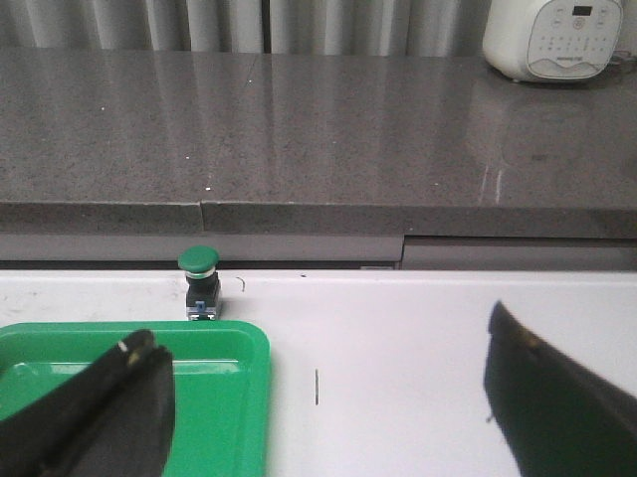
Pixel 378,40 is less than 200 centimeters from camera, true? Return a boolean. true
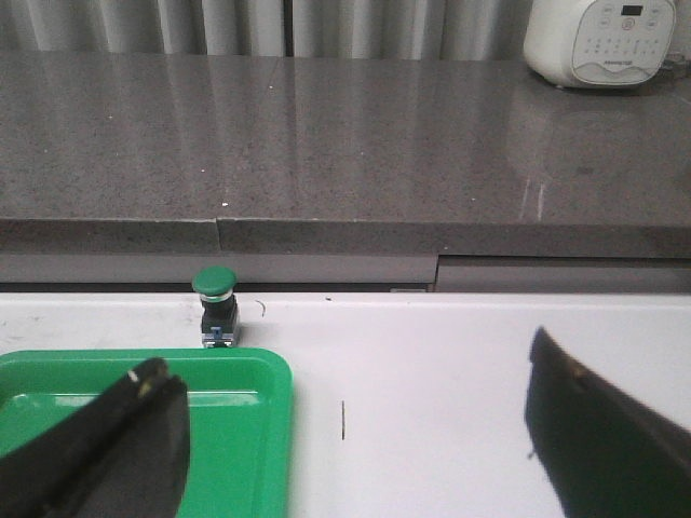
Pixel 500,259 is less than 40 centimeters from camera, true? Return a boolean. false
